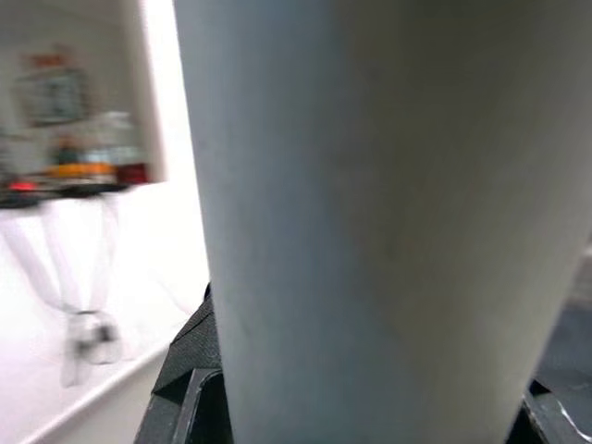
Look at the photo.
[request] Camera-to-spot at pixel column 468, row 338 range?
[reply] 0.052 metres.
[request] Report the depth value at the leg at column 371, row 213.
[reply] 0.049 metres.
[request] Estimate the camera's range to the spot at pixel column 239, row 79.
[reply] 0.049 metres.
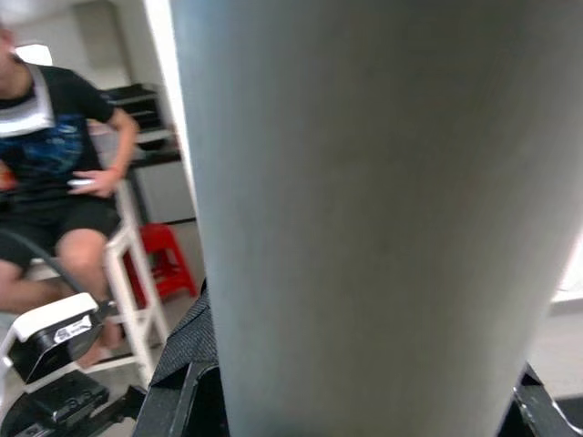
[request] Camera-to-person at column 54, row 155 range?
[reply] 1.072 metres.
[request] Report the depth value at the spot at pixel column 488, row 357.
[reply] 0.055 metres.
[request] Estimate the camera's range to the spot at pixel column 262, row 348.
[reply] 0.057 metres.
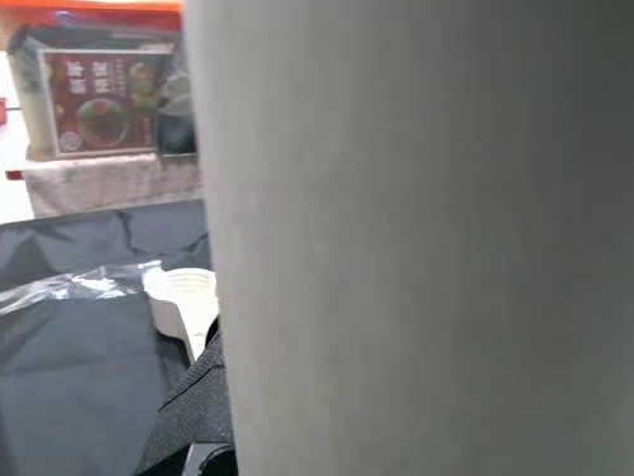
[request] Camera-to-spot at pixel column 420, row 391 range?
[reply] 0.050 metres.
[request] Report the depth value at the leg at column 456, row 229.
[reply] 0.046 metres.
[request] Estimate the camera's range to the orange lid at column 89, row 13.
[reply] 0.876 metres.
